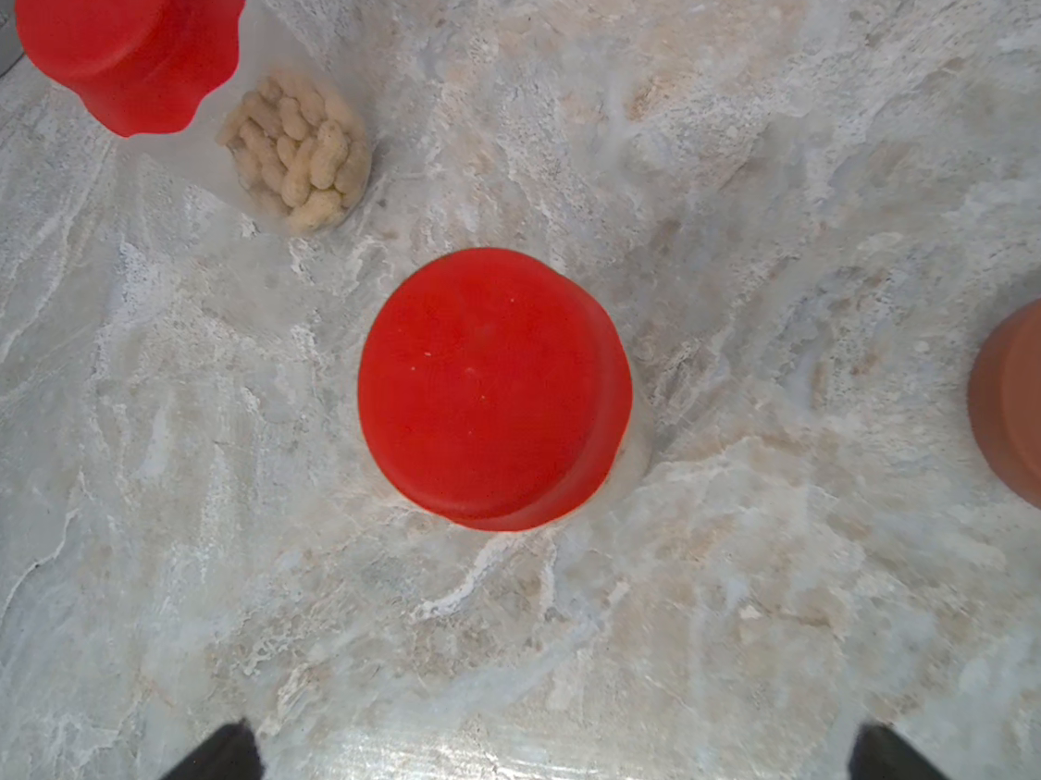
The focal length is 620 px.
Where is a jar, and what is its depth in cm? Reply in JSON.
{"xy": [142, 22], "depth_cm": 20.1}
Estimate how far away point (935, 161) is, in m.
0.261
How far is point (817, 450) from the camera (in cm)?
25.6
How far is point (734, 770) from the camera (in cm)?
24.7
